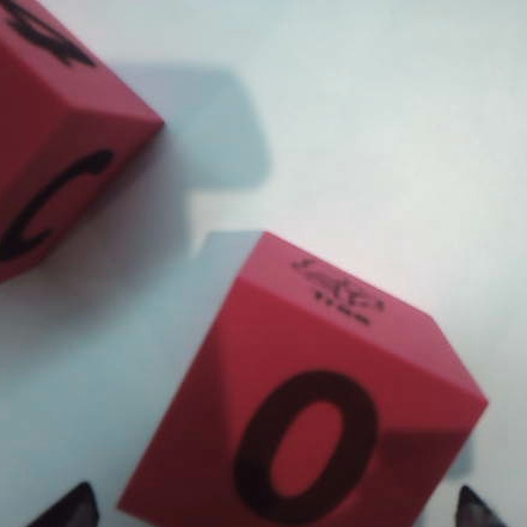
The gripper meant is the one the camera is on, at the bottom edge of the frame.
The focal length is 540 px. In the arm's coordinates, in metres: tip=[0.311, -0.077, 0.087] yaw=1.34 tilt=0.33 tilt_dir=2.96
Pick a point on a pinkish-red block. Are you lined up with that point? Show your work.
Pinkish-red block: at (306, 418)
Spot straight below the gripper: (276, 490)
Error right in the picture ≈ 0.005 m
Error up in the picture ≈ 0.014 m
Picture right, in the arm's axes = (cos(yaw), sin(yaw)) = (cos(1.34), sin(1.34)) = (0.229, 0.973)
Picture up, in the arm's axes = (-sin(yaw), cos(yaw)) = (-0.973, 0.229)
Move = error right × picture right + error up × picture up = 0.005 × (0.229, 0.973) + 0.014 × (-0.973, 0.229) = (-0.012, 0.008) m
New position = tip + move = (0.311, -0.077) + (-0.012, 0.008) = (0.299, -0.069) m
Distance to move = √((-0.012)² + 0.008²) = 0.014 m
Lined up (within 0.02 m)? 0.014 < 0.02, so yes
